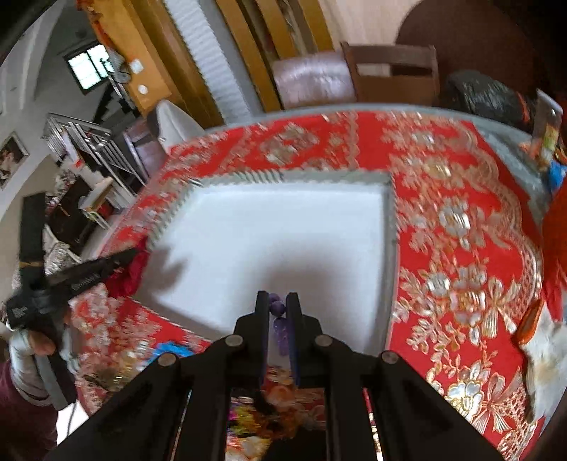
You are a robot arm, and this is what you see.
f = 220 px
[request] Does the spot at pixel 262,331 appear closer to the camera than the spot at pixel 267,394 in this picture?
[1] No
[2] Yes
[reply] [2]
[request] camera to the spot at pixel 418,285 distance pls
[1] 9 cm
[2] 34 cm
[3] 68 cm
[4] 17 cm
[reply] [4]
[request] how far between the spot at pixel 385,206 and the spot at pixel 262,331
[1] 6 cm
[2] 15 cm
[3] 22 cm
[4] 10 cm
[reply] [3]
